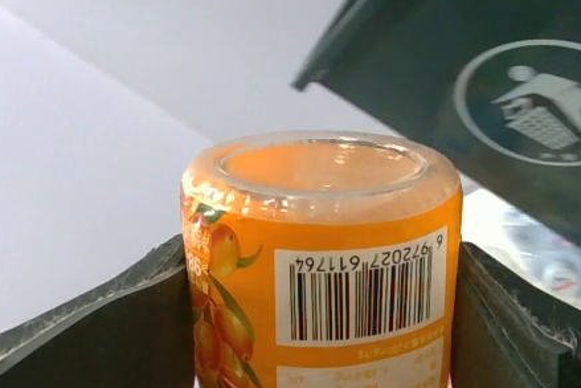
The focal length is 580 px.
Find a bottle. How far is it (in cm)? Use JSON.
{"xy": [322, 211], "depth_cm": 9.5}
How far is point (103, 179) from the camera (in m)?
0.933
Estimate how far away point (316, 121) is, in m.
0.922
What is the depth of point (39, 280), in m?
0.828
